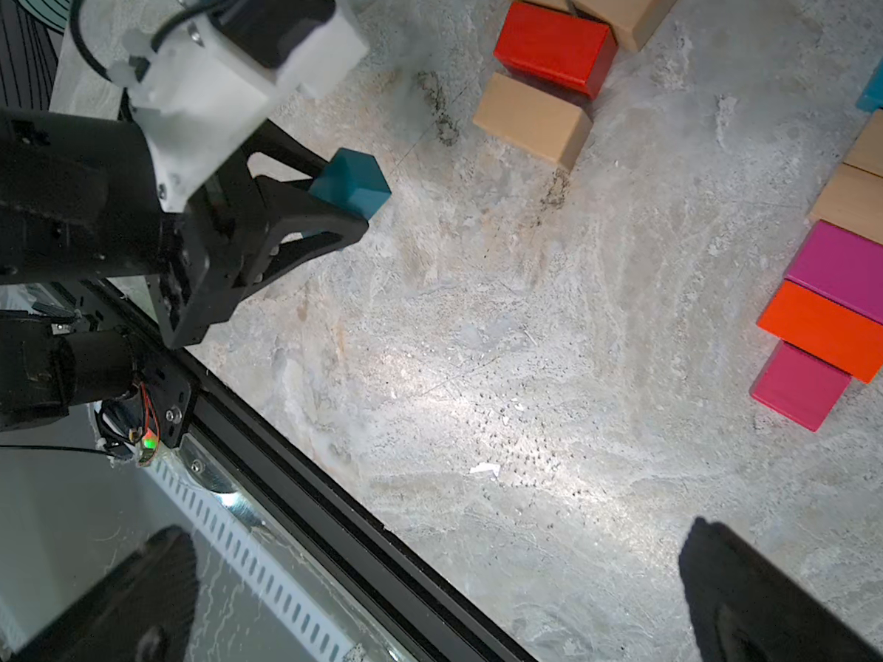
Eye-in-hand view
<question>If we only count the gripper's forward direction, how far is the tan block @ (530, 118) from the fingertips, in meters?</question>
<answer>about 0.234 m</answer>
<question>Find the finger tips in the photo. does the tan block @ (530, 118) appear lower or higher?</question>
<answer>higher</answer>
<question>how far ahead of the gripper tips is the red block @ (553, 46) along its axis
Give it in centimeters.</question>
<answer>about 24.7 cm</answer>
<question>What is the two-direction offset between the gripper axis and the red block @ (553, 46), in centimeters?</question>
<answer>6.6 cm right and 8.4 cm up</answer>
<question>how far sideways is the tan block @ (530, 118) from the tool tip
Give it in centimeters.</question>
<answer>5.3 cm right</answer>
